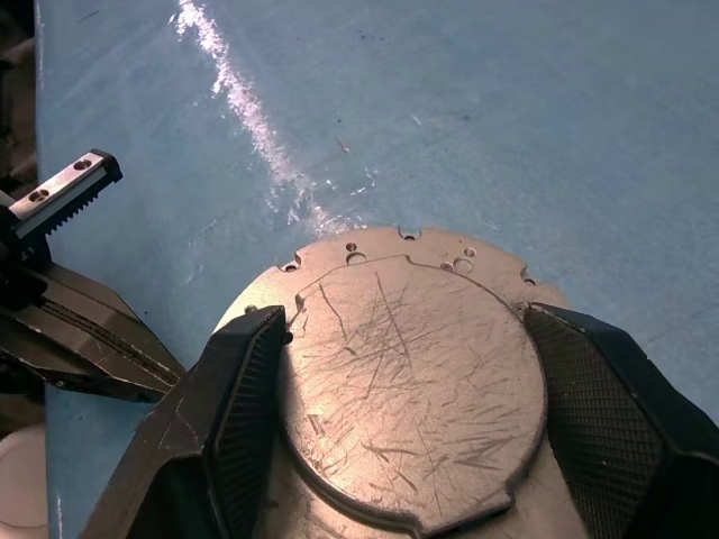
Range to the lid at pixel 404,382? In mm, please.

89 mm.

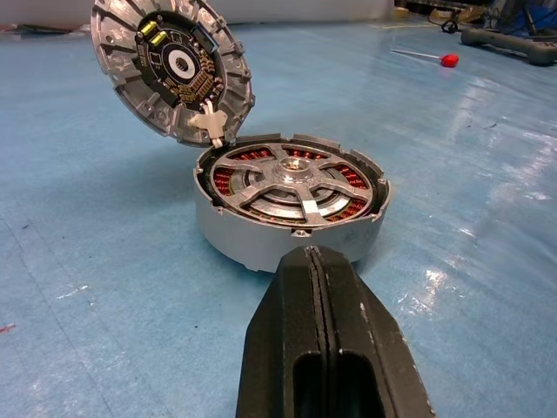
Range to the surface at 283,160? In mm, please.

169 mm.

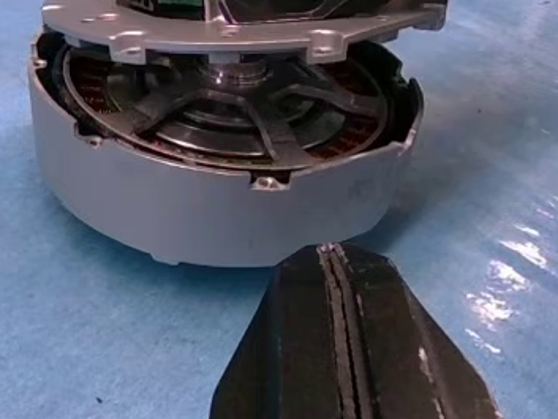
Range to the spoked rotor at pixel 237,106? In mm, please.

124 mm.

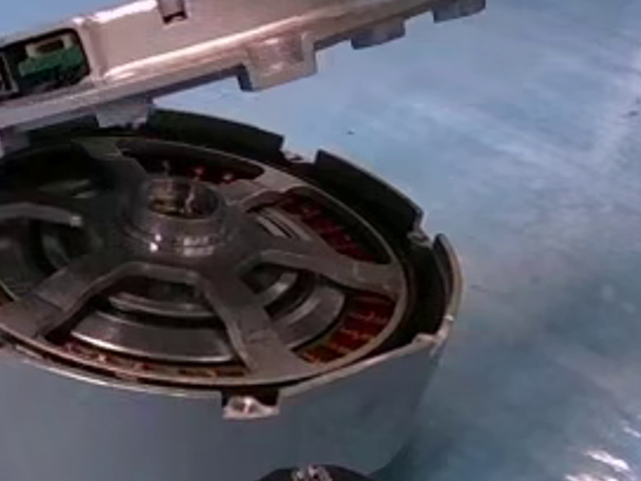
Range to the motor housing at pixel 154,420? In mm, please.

116 mm.

